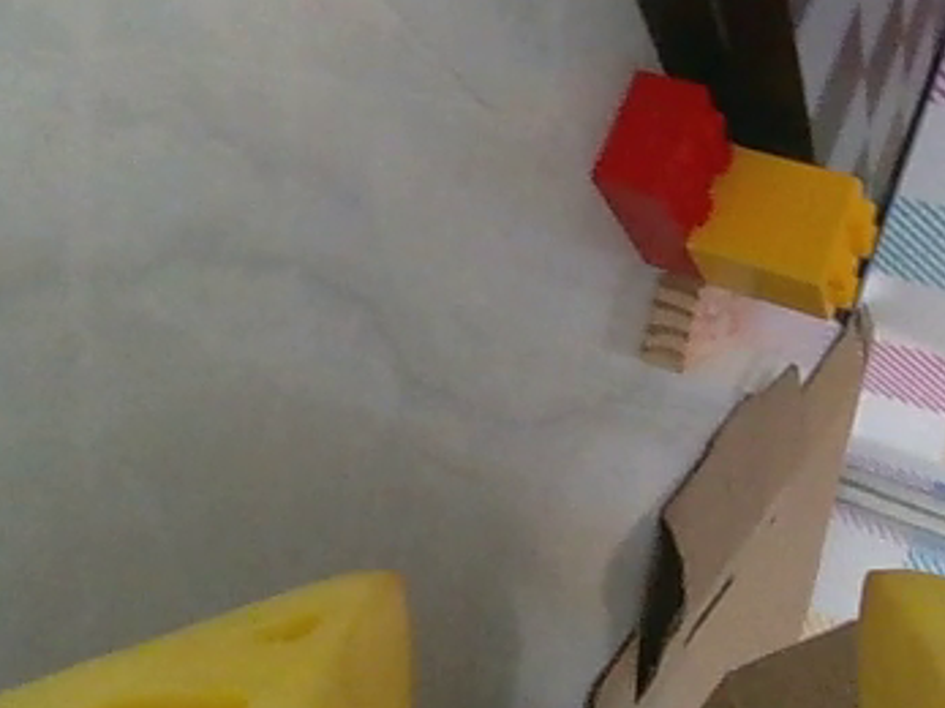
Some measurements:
[request] If the yellow block at [785, 235] were pushed sideways toward the image's middle, would it go left or right?
[reply] Left
[request] Of right or left, which half of the picture contains the yellow block at [785, 235]?
[reply] Right
[request] Pushing the red block at [663, 167] from its left side in the image, would it travel toward the middle or the edge of the photo?
[reply] The edge
